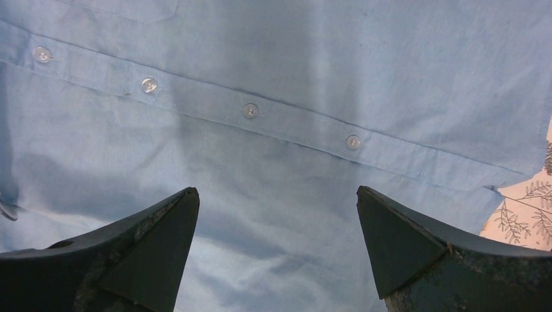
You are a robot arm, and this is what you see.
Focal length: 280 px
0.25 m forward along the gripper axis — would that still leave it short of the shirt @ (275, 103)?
Nope.
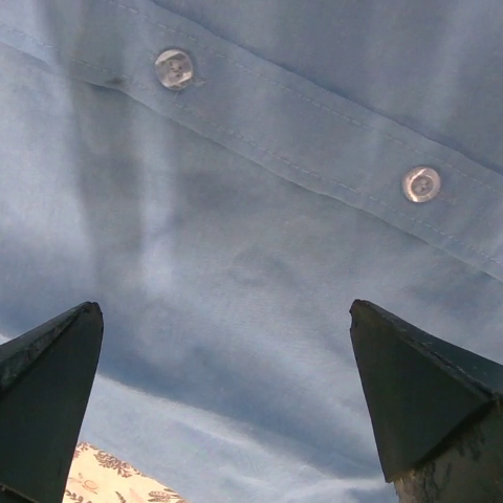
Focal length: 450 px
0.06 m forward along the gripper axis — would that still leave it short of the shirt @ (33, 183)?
Nope.
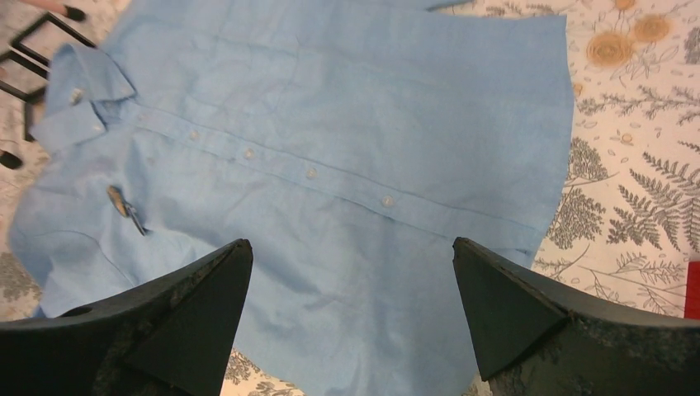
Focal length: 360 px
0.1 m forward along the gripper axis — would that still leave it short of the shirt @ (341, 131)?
Yep.
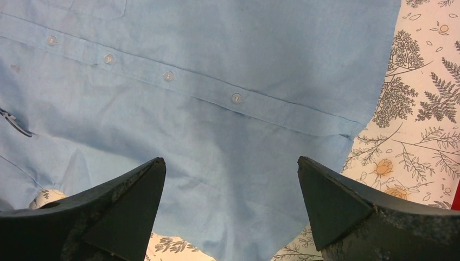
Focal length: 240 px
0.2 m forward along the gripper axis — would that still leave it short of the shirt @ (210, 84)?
Nope.
